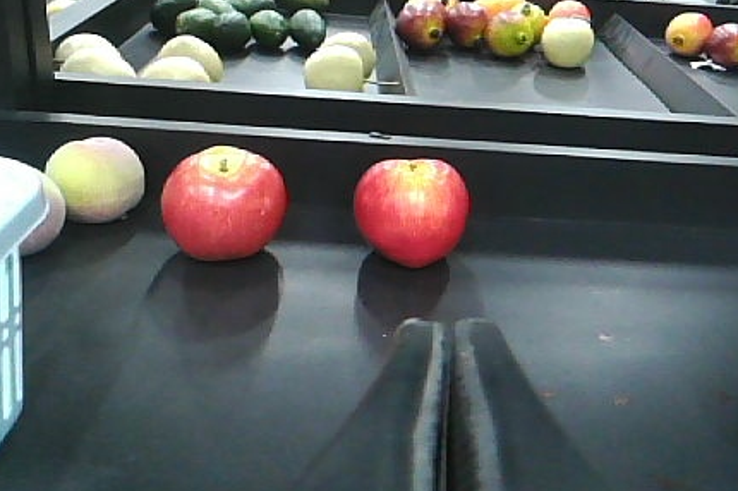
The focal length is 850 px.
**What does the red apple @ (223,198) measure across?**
10.0 cm.

